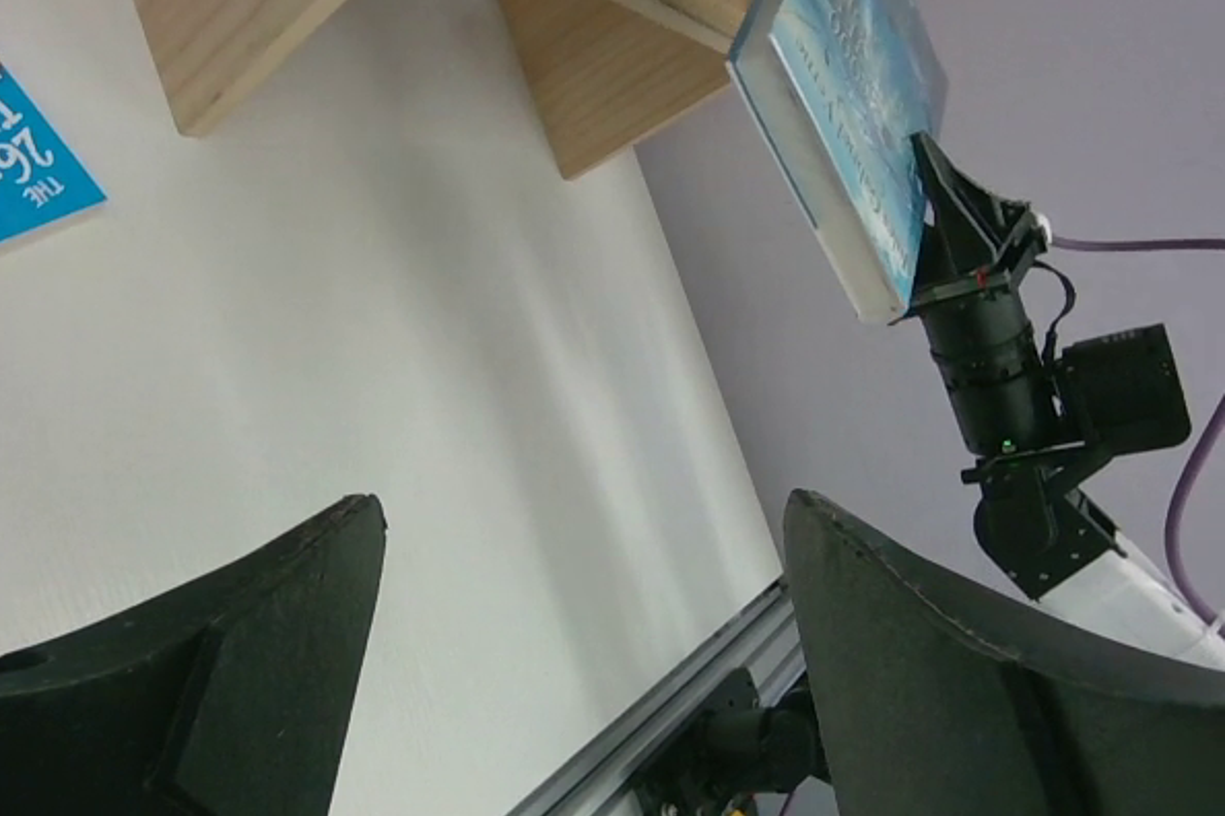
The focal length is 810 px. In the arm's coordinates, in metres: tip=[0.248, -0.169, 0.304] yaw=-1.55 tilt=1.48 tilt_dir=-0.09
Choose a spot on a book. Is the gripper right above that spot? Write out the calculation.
Book: pixel (838, 73)
Going straight down, the gripper lands at: (26, 713)
Gap right in the picture ≈ 0.145 m
Gap up in the picture ≈ 0.259 m
Picture right, in the arm's axes = (cos(yaw), sin(yaw)) = (cos(-1.55), sin(-1.55)) = (0.021, -1.000)
Picture up, in the arm's axes = (-sin(yaw), cos(yaw)) = (1.000, 0.021)
Move = gap right × picture right + gap up × picture up = 0.145 × (0.021, -1.000) + 0.259 × (1.000, 0.021) = (0.262, -0.140) m
Target = tip + move = (0.248, -0.169) + (0.262, -0.140) = (0.510, -0.309) m
Length of the move = √(0.262² + (-0.140)²) = 0.297 m
Lined up (within 0.02 m)? 0.297 ≥ 0.02, so no
